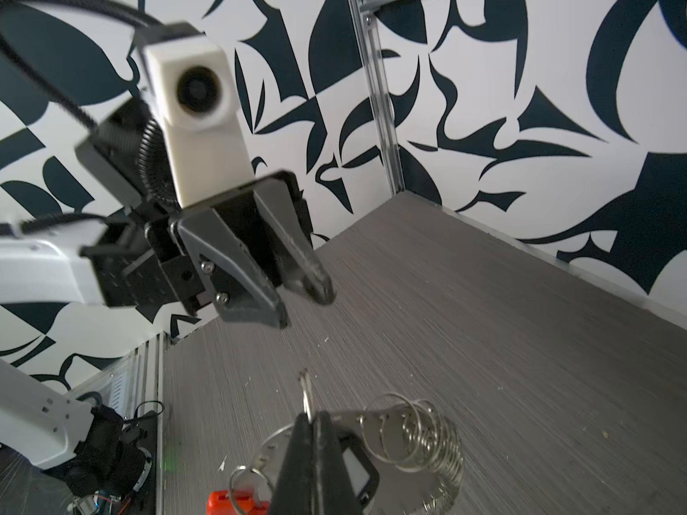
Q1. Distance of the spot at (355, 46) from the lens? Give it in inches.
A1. 25.3 inches

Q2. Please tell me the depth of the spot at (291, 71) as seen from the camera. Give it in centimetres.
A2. 59.8 centimetres

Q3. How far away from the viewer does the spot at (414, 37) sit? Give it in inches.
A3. 21.8 inches

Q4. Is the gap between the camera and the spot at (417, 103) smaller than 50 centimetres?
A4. no

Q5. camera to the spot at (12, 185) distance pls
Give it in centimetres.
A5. 44.3 centimetres

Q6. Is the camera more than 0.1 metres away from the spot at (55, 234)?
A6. yes

